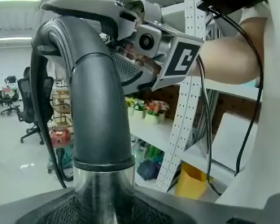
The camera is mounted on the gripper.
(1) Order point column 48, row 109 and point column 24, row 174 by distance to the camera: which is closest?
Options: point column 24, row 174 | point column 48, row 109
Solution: point column 24, row 174
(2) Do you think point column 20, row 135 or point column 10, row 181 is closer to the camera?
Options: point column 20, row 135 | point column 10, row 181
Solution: point column 10, row 181
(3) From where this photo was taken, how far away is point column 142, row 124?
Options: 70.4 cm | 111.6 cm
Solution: 111.6 cm
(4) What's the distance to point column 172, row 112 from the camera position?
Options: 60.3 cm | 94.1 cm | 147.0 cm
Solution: 147.0 cm
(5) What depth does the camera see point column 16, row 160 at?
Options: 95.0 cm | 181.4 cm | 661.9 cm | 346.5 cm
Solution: 95.0 cm
